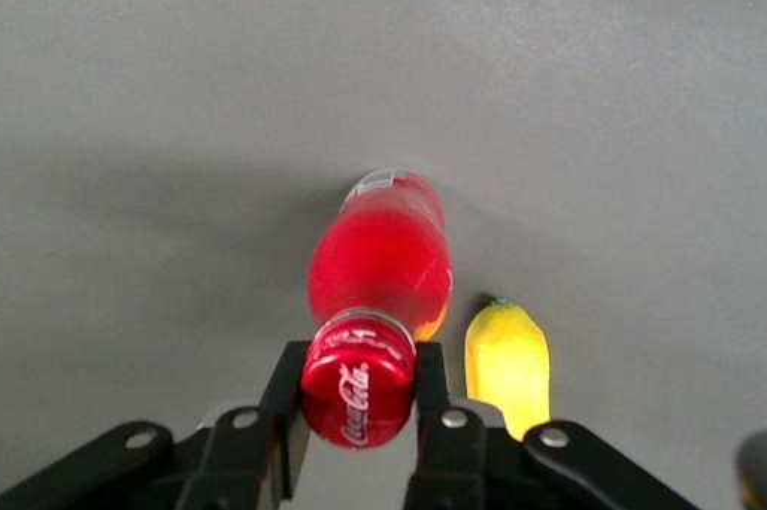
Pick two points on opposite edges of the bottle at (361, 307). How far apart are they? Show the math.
Physical size ≈ 4.2 cm
Edge pixels: (310, 304), (443, 313)
Size in pixels = √((443 - 310)² + (313 - 304)²) = 133 px
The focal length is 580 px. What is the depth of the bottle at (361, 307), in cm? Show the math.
Depth = focal length · physical size / size in pixels = 580 · 4.2 / 133 = 18.3 cm
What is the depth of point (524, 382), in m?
0.264
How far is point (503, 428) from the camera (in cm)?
11.5
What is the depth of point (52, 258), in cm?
31.0
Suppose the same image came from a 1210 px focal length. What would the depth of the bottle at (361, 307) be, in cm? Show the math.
Depth = focal length · physical size / size in pixels = 1210 · 4.2 / 133 = 38.2 cm
